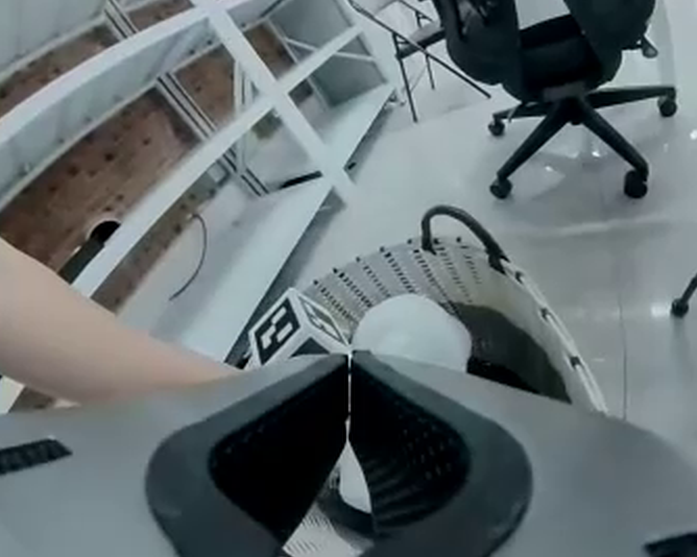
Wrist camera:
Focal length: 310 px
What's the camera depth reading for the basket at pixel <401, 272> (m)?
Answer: About 0.4 meters
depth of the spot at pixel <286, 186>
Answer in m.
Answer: About 1.6 meters
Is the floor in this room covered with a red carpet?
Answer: No, it isn't.
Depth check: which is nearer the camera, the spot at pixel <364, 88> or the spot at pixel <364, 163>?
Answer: The spot at pixel <364, 163>
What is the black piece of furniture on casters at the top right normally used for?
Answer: It is normally used for sitting on, such as at a desk.
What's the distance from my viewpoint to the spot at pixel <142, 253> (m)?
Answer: About 1.3 meters
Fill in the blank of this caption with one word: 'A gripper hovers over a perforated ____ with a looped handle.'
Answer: Basket
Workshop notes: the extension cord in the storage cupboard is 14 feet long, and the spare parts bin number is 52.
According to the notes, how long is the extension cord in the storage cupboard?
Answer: 14 feet
